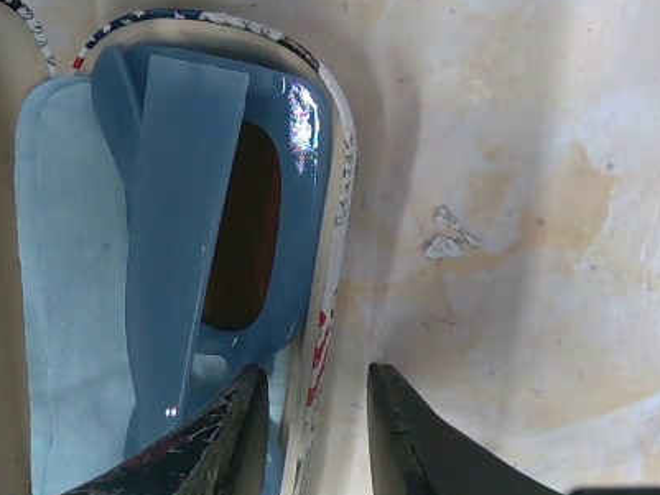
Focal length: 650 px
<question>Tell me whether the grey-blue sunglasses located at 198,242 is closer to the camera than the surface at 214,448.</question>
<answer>Nope</answer>
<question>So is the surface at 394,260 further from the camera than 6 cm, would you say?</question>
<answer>Yep</answer>
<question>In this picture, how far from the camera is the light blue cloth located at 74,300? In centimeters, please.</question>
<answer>12.7 cm from the camera.</answer>
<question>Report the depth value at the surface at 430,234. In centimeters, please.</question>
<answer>I'd estimate 13.6 cm.</answer>
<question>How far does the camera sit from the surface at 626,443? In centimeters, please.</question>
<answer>Roughly 13.5 cm.</answer>
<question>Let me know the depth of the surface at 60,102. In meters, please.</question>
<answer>The camera is 0.116 m from the surface at 60,102.</answer>
